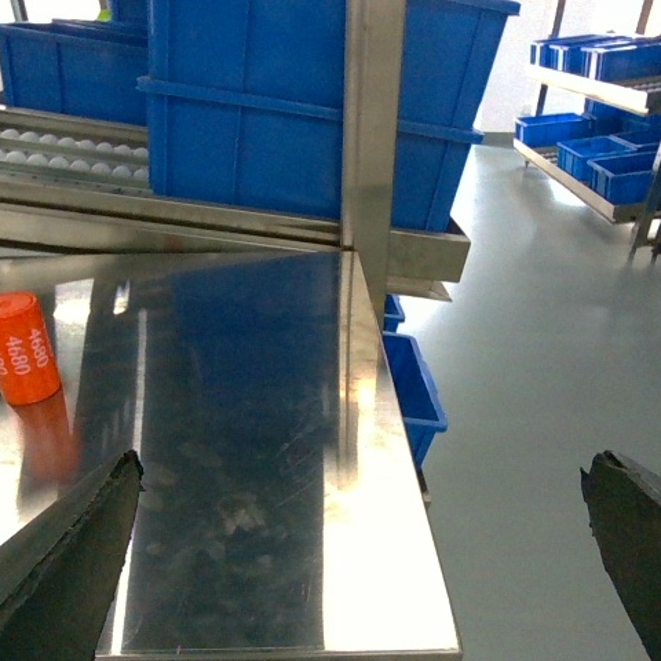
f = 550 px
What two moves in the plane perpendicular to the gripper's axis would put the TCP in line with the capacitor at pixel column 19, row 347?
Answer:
24.6 cm to the left / 15.3 cm down
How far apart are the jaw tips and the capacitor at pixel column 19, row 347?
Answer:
41.3 cm
